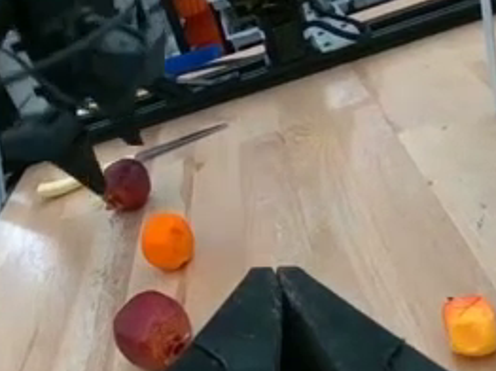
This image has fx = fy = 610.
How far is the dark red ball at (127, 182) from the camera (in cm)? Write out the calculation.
Physical size ~ 4.9 cm
Edges: (127, 158), (127, 211)
Size in pixels = 211 - 158 = 53 px
Depth = focal length * physical size / size in pixels = 610 * 4.9 / 53 = 56.4 cm
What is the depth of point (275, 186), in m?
0.519
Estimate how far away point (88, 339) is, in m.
0.424
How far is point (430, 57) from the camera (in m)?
0.645
